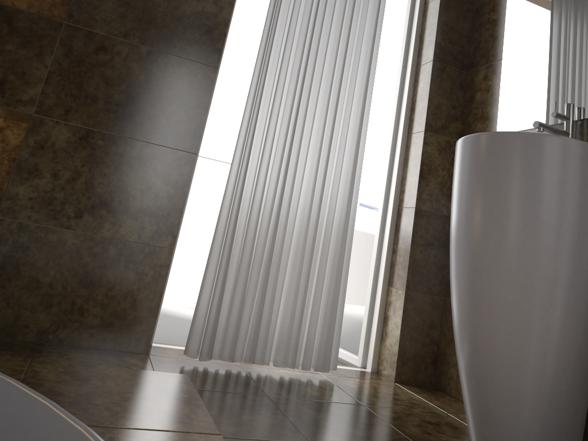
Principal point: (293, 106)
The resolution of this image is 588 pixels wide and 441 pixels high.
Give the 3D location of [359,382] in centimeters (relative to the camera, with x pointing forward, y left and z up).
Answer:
(190, -25, -106)

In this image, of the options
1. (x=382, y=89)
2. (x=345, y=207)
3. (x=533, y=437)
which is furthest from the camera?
(x=382, y=89)

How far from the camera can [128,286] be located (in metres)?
1.74

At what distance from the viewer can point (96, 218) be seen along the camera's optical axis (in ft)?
5.70

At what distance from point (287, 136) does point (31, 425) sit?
4.95ft

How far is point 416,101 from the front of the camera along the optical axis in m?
2.44

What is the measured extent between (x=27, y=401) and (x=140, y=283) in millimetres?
1191

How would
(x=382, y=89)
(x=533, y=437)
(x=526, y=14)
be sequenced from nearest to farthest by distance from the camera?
(x=533, y=437) → (x=526, y=14) → (x=382, y=89)

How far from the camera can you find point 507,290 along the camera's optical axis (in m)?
1.39

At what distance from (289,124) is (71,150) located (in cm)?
82

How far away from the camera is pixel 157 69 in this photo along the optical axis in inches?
75.4

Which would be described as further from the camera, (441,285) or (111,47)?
(441,285)

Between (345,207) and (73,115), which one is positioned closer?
(73,115)

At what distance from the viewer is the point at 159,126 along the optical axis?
6.16 ft

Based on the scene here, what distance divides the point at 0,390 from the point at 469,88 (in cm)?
221

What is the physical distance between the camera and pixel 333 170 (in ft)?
6.84

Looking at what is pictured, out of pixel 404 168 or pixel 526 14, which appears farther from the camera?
pixel 404 168

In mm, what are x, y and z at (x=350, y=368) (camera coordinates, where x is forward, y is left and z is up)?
(2131, -243, -1125)

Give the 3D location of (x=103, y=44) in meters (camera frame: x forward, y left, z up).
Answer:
(1.86, 0.71, 0.23)

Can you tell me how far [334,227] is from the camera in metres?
2.04

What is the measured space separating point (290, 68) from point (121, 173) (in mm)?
794

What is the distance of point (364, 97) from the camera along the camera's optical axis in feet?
7.11

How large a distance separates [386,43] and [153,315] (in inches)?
71.4
